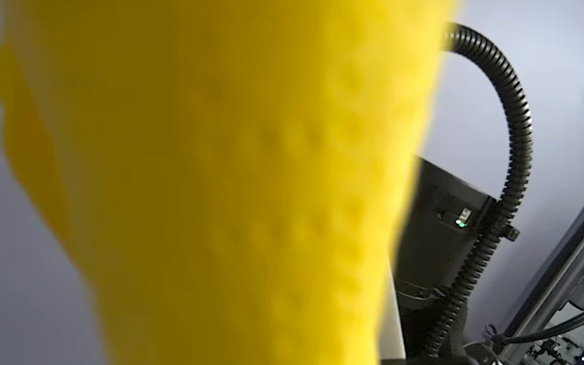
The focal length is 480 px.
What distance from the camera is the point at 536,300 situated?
26.80 inches

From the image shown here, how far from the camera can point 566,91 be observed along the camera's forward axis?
0.661m

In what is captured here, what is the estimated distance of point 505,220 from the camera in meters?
0.206

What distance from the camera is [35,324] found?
2.080 feet

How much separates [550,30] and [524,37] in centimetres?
3.6

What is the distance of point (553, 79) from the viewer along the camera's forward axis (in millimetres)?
657

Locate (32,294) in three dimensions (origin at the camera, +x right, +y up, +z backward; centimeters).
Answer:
(-34.1, -14.1, -63.0)

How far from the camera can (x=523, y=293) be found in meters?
0.694

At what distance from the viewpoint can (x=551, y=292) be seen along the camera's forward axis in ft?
2.205

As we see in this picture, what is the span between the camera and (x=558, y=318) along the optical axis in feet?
2.243

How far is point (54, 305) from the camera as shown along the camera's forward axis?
0.634 meters

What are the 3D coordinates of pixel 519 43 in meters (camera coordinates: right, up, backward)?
(0.300, 0.165, -0.647)

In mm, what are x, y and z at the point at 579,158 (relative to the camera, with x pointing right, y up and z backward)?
(409, 29, -675)
